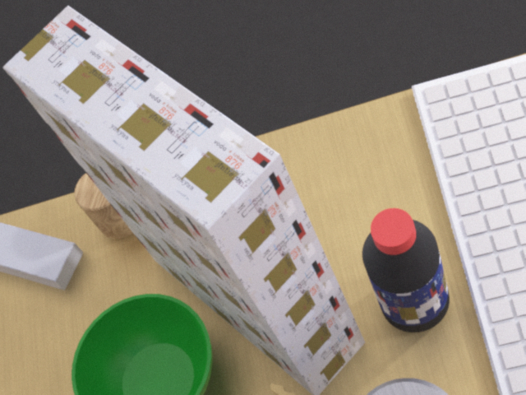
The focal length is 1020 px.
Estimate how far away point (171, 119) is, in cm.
59.2
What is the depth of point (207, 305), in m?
0.857
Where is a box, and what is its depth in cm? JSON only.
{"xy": [193, 194], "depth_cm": 56.3}
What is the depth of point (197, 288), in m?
0.810
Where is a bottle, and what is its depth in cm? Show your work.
Position in the image: (406, 271)
Opposite edges: (371, 281), (439, 258)
Size in the image = sqrt((439 - 371)**2 + (281 - 258)**2) = 72 px
True size ~ 5.2 cm
Depth = focal length * true size / size in the image = 1020 * 5.2 / 72 = 73.7 cm
